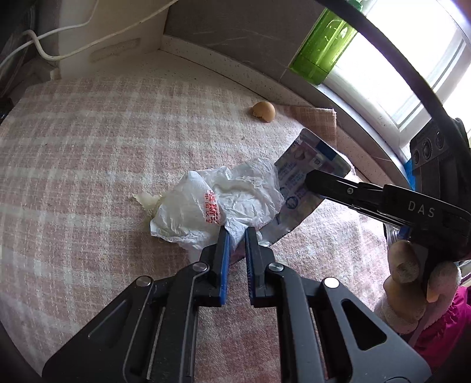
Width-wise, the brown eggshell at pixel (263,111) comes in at 4cm.
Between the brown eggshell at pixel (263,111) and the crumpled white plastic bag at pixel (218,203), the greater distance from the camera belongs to the brown eggshell.
